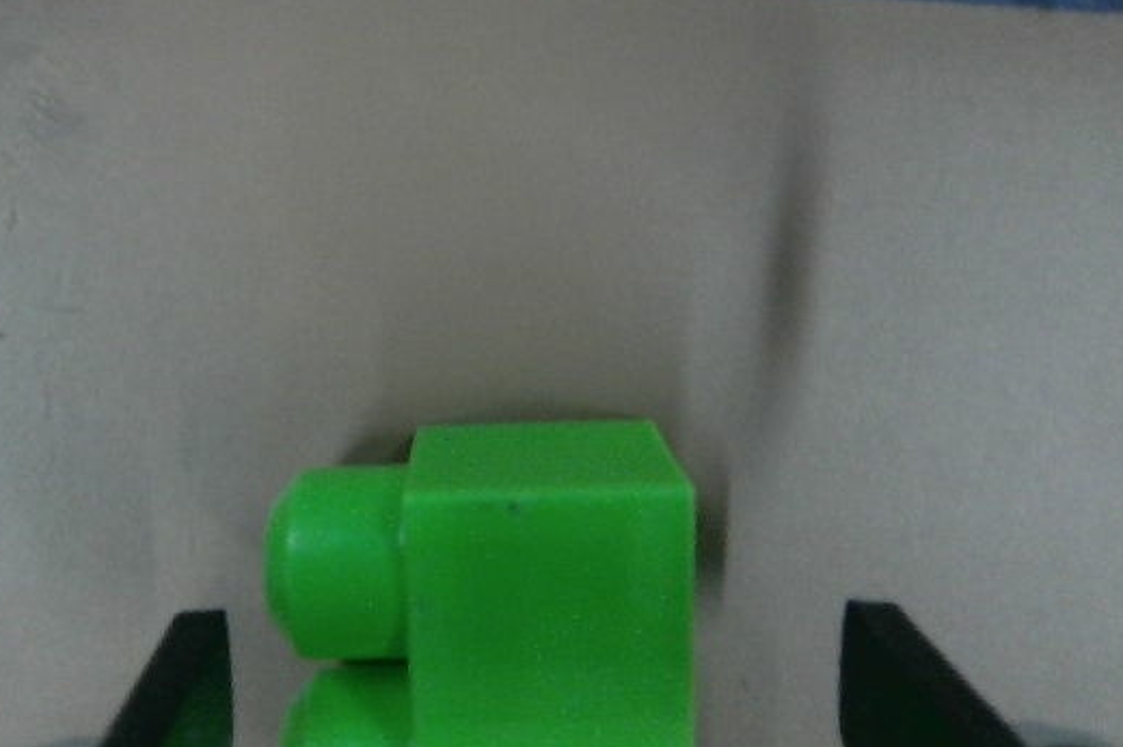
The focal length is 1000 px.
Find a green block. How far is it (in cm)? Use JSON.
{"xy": [517, 564], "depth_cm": 13.0}
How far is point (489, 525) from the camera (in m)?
0.13
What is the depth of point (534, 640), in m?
0.13
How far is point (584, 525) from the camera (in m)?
0.13
